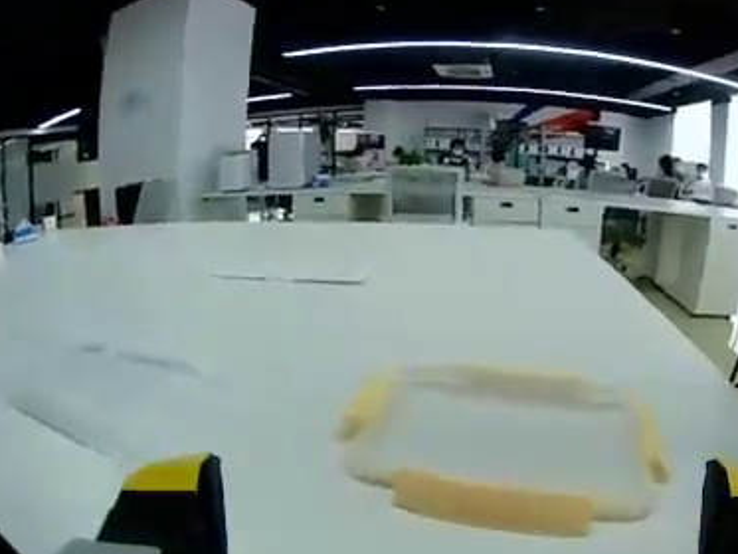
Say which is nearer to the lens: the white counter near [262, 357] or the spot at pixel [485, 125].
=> the white counter near [262, 357]
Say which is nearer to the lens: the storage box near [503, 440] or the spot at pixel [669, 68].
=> the storage box near [503, 440]
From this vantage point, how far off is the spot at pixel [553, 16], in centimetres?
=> 345.6 cm
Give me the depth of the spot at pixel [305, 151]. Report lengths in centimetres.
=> 271.9 cm
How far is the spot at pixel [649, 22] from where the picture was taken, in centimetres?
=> 298.0 cm
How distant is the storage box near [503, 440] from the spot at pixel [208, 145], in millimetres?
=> 3540 mm
